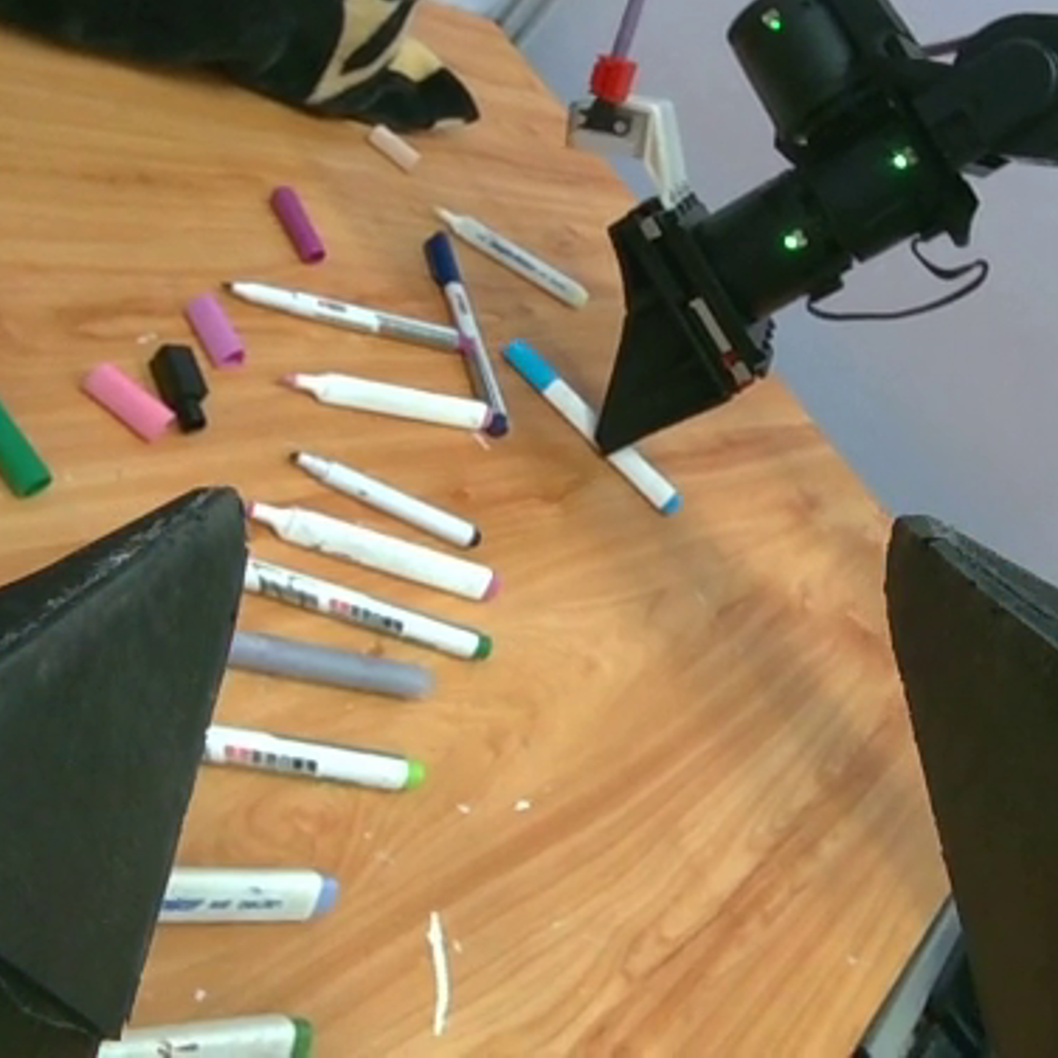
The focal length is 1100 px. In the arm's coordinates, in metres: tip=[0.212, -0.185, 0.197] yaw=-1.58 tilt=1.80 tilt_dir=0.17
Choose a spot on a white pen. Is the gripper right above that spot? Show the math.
White pen: at (313, 530)
Going straight down, the gripper lands: below the image
Gap right in the image ≈ 0.023 m
Gap up in the image ≈ 0.182 m
Image right, in the arm's axes = (cos(yaw), sin(yaw)) = (cos(-1.58), sin(-1.58)) = (-0.009, -1.000)
Image up, in the arm's axes = (-sin(yaw), cos(yaw)) = (1.000, -0.009)
Move = gap right × image right + gap up × image up = 0.023 × (-0.009, -1.000) + 0.182 × (1.000, -0.009) = (0.182, -0.025) m
Target = tip + move = (0.212, -0.185) + (0.182, -0.025) = (0.394, -0.210) m
Distance to move = √(0.182² + (-0.025)²) = 0.184 m
Lined up (within 0.02 m)? 0.184 ≥ 0.02, so no
